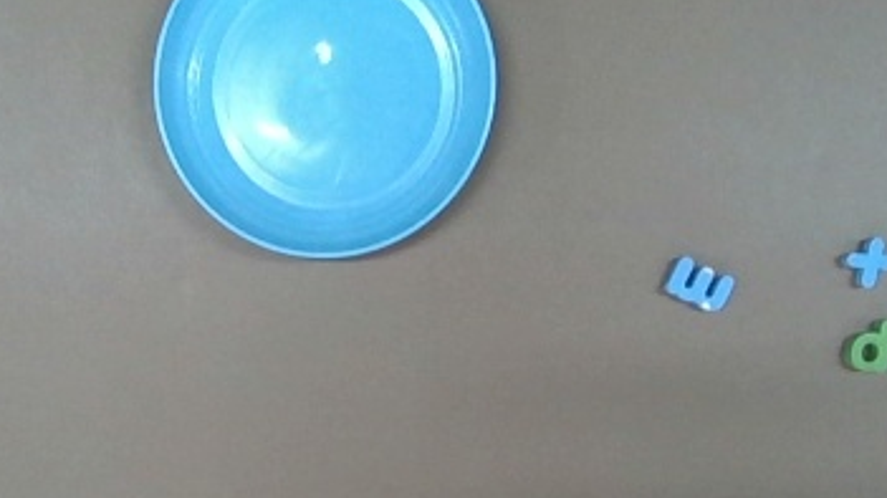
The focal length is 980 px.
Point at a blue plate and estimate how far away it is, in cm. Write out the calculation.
Location: (324, 64)
Opposite edges: (157, 82), (494, 82)
Size in the image = 494 - 157 = 337 px
True size ≈ 19.7 cm
Depth = focal length · true size / size in the image = 980 · 19.7 / 337 = 57.3 cm
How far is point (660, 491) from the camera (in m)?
0.62
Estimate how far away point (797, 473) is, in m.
0.62
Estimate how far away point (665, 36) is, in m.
0.58
